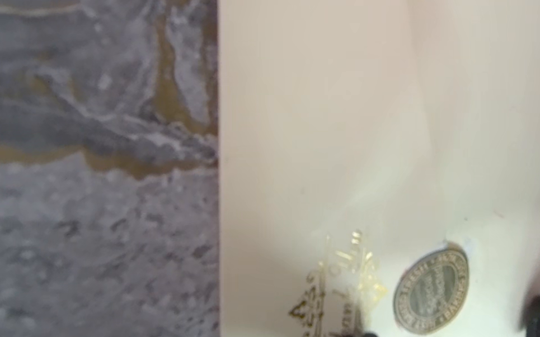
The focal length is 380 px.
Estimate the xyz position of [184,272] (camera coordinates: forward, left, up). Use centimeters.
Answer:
(8.3, 1.6, -1.9)

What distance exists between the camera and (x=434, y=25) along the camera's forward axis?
7.3 cm

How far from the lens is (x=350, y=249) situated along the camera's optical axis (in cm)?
8.8

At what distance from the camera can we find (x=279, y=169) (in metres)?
0.08

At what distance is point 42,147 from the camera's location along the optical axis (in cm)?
7.1

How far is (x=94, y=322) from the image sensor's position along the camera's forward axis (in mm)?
83

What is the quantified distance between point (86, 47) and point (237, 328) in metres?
0.06

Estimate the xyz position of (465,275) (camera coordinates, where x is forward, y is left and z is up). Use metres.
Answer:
(0.100, -0.056, -0.029)

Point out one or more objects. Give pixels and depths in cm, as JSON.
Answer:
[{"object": "gold seal", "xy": [431, 293], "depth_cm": 9.9}]

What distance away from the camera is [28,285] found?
0.08 m

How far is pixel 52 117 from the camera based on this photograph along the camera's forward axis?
7.0 centimetres

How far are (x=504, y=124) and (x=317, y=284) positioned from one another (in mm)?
60

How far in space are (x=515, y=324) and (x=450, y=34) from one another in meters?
0.09

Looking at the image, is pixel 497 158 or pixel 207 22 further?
pixel 497 158

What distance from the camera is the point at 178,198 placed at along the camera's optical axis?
0.08 m

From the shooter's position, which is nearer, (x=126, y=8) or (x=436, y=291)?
(x=126, y=8)
